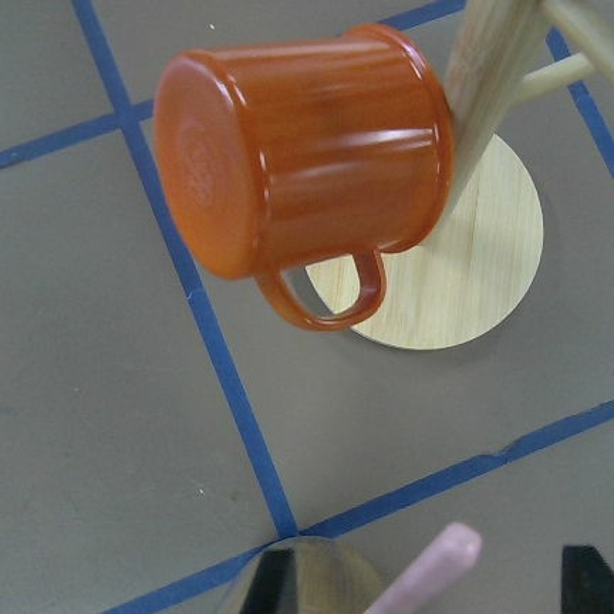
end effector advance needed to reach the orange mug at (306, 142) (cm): 3.2
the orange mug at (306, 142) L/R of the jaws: left
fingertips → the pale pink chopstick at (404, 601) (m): 0.013
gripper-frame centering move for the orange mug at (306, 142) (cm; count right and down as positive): [-3.1, -10.9]
